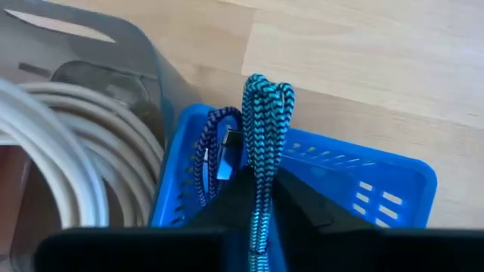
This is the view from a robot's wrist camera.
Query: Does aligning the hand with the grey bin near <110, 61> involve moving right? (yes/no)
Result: No
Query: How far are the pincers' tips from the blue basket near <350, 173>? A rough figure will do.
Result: 8cm
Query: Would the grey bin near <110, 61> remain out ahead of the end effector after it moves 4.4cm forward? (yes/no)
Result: Yes
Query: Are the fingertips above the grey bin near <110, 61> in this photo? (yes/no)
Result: No
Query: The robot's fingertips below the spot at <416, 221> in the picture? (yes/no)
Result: No
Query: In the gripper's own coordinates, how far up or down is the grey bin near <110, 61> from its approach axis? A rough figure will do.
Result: Up by 4cm
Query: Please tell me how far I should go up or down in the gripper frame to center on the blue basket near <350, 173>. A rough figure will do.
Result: Down by 2cm
